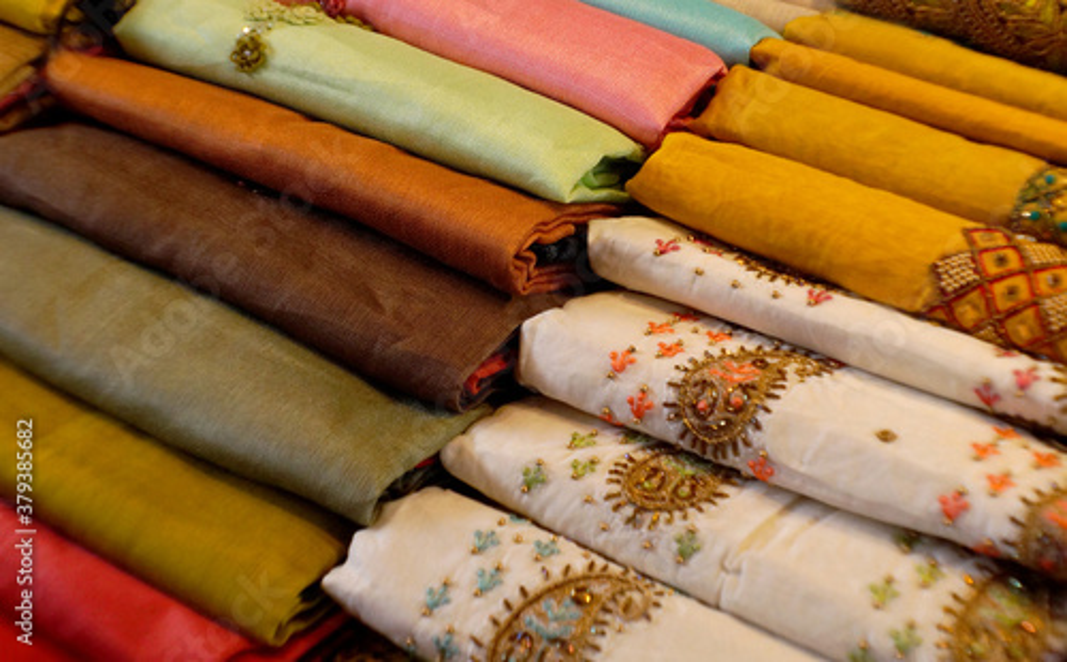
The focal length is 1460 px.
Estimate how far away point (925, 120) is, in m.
0.825
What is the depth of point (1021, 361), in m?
0.694
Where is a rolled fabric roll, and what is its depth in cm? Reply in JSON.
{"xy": [333, 169], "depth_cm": 82.9}
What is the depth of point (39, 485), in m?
0.783
